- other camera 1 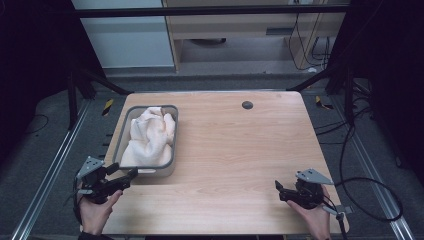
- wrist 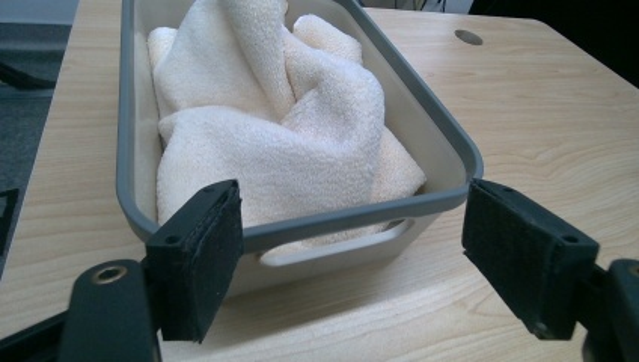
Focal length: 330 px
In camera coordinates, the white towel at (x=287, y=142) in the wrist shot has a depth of 18.8 centimetres.
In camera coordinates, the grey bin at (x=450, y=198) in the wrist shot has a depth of 16.8 centimetres.
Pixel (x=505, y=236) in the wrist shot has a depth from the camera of 8.2 centimetres.
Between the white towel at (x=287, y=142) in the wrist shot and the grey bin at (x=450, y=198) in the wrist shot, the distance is 9.4 centimetres.
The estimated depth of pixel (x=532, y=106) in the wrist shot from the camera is 42.7 centimetres.
